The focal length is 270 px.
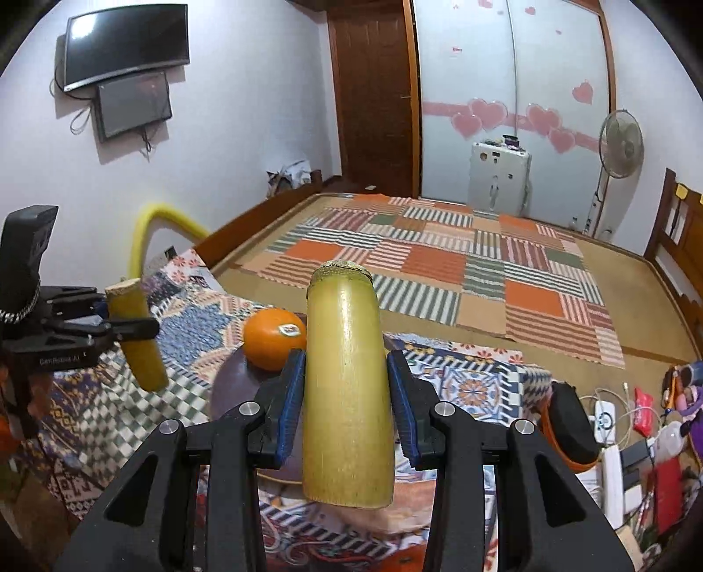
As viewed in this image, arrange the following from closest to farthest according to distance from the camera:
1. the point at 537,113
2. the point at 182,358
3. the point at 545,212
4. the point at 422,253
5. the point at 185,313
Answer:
the point at 182,358, the point at 185,313, the point at 422,253, the point at 537,113, the point at 545,212

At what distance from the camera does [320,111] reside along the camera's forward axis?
228.6cm

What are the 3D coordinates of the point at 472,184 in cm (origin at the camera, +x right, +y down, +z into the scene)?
(80.7, -67.1, 146.3)

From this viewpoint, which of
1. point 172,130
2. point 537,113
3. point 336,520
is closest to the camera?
point 336,520

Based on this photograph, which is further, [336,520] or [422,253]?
[422,253]

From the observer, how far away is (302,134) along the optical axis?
2138 mm

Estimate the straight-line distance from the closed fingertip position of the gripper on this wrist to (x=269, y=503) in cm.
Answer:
15.6

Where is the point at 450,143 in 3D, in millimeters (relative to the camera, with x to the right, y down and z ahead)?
(778, -1077, 1656)

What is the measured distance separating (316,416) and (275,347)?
16.2 cm

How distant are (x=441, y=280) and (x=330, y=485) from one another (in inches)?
27.21

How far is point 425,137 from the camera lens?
5.623ft

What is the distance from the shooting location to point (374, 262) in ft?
2.640

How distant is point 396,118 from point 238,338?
102.07 inches

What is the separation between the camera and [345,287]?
5.08 inches

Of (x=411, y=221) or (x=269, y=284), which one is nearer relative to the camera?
(x=269, y=284)

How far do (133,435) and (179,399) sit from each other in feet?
0.259

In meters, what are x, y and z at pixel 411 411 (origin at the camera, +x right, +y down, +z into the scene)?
(0.022, 0.038, 0.079)

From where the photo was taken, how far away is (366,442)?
8.6 centimetres

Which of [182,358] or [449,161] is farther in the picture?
[449,161]

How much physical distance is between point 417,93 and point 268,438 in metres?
2.088

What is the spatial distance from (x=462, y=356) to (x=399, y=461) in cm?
14.1

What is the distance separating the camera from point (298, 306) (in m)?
0.675

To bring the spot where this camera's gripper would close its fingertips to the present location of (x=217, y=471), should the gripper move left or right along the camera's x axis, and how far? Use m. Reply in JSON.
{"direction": "left", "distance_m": 0.032}

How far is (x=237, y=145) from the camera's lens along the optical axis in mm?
1519

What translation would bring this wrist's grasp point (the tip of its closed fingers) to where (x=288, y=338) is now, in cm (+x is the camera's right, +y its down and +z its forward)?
(-5.3, 0.8, 12.3)

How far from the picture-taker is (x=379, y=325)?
0.420 ft

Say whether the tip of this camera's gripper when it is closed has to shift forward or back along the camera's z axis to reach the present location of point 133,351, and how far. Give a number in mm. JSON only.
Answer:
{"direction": "forward", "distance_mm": 46}
